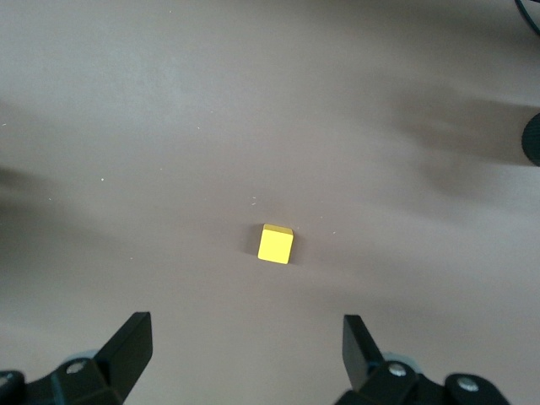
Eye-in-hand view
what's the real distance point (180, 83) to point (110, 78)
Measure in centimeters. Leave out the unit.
11.9
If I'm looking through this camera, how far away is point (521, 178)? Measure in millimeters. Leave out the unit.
545
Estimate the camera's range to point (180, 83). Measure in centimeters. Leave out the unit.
53.5
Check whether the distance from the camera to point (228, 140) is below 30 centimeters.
no
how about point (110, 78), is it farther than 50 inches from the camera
no
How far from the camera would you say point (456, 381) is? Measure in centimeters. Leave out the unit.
9.8
